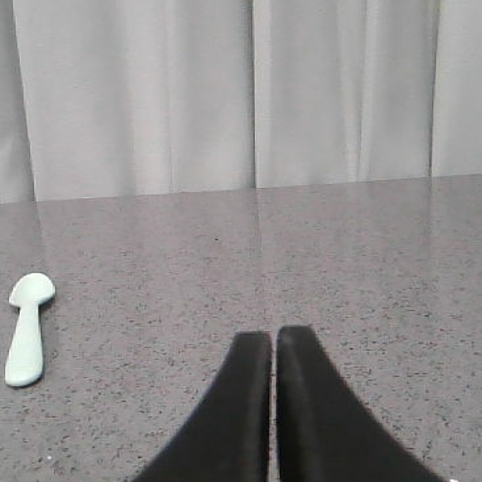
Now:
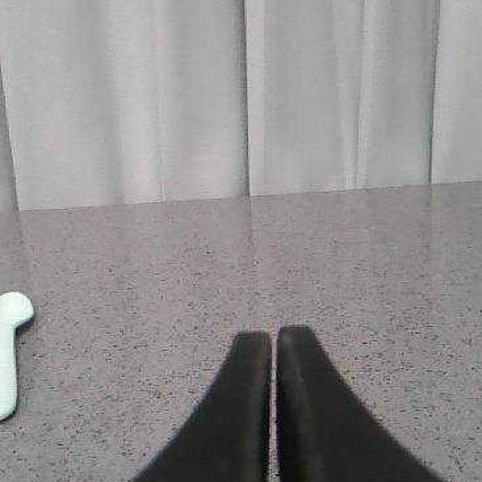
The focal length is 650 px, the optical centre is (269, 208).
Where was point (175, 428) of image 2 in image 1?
[188, 391]
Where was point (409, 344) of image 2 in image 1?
[403, 320]
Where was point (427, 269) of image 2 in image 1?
[424, 255]
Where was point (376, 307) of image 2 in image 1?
[374, 288]
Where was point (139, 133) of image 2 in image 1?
[151, 127]
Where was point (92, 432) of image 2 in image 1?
[113, 394]
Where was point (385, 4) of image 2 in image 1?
[387, 4]
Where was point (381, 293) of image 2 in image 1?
[379, 276]
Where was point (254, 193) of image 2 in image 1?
[260, 185]
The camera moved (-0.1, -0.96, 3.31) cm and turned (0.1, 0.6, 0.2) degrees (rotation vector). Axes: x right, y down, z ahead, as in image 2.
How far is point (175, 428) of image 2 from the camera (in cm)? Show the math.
In image 1: (188, 391)
Lens distortion: small
Without the rotation = (188, 391) rotated by (-0.1, -0.6, -0.2) degrees = (182, 393)
Shift in y = 393 − 428 = -35 px
Pixels from centre = 393 − 208 = 185 px
Depth = (focal length × move down − pixels from centre × move ahead) ÷ shift = (650 × (-0.96) − 185 × 3.31) ÷ (-35) = (-624 − 612.35) ÷ (-35) = -1236.35 ÷ (-35) = 35.3 cm
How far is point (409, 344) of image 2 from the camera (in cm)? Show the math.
In image 1: (403, 320)
Lens distortion: small
Without the rotation = (403, 320) rotated by (-0.1, -0.6, -0.2) degrees = (396, 320)
Shift in y = 320 − 344 = -24 px
Pixels from centre = 320 − 208 = 112 px
Depth = (focal length × move down − pixels from centre × move ahead) ÷ shift = (650 × (-0.96) − 112 × 3.31) ÷ (-24) = (-624 − 370.72) ÷ (-24) = -994.72 ÷ (-24) = 41.4 cm
